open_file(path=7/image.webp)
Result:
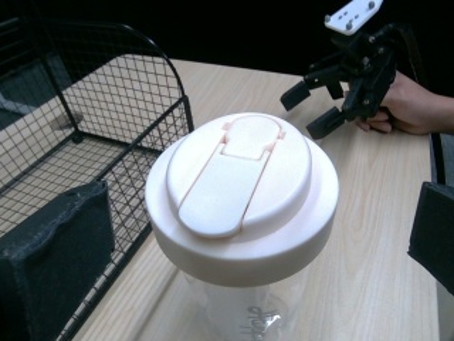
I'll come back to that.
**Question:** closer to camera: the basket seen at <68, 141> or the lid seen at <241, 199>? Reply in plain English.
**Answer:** The lid is in front.

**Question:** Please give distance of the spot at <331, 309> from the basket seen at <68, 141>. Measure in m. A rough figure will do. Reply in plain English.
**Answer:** 0.41 meters

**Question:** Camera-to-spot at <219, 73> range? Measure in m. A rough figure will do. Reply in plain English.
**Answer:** Approximately 0.58 meters.

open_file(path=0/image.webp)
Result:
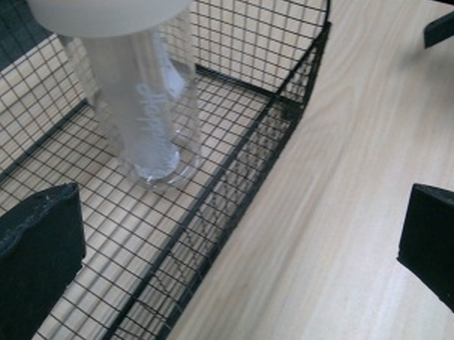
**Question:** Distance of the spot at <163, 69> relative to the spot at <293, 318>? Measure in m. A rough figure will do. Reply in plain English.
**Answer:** About 0.19 meters, straight-line.

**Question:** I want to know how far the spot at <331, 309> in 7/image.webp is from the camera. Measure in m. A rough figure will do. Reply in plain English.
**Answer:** Estimated at 0.25 meters.

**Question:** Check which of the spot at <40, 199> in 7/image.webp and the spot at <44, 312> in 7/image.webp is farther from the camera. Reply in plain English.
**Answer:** Looks like the spot at <40, 199> in 7/image.webp.

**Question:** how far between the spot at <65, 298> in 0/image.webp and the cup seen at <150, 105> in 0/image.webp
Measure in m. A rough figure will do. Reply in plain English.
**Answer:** 0.16 meters or so.

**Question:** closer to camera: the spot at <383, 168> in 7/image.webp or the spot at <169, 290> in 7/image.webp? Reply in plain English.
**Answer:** The spot at <169, 290> in 7/image.webp is the nearer one.

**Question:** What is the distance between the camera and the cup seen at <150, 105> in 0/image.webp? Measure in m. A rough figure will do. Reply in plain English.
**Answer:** Around 0.19 meters.

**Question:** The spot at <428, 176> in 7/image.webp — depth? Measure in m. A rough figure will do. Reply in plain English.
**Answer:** Estimated at 0.35 meters.

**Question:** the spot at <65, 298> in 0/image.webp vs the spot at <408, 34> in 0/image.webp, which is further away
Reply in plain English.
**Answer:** The spot at <408, 34> in 0/image.webp is more distant.

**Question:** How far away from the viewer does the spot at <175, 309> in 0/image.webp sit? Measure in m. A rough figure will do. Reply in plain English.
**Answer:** About 0.23 meters from the camera.

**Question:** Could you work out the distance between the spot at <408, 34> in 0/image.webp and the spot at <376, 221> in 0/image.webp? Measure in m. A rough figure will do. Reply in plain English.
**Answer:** Somewhere around 0.27 meters.

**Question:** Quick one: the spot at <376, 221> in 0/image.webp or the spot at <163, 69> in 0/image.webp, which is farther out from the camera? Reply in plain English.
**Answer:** the spot at <376, 221> in 0/image.webp

